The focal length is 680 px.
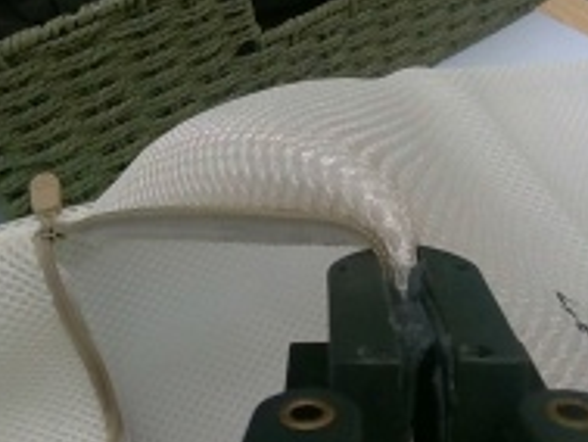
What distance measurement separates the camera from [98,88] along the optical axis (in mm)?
311

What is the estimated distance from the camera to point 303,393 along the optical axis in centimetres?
7.4

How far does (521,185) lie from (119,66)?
190 mm

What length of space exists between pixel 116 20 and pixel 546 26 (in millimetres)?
271

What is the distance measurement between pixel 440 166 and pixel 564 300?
0.272 feet

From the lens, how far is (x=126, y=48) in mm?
307

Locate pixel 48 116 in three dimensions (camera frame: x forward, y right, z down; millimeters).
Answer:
(306, -106, -45)

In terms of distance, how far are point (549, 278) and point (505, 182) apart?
2.11 inches

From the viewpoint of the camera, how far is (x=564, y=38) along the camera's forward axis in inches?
16.44

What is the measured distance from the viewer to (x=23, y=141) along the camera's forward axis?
30.7 cm

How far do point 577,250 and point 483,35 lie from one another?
0.606 ft

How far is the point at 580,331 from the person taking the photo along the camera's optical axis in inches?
10.14

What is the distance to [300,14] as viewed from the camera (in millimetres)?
355

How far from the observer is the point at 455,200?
11.85 inches

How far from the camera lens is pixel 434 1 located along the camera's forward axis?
0.39 m

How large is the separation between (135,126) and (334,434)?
0.925ft

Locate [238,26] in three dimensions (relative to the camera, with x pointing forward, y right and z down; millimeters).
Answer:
(330, -26, -92)

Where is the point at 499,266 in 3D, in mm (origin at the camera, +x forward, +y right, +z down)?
(282, 87, 19)
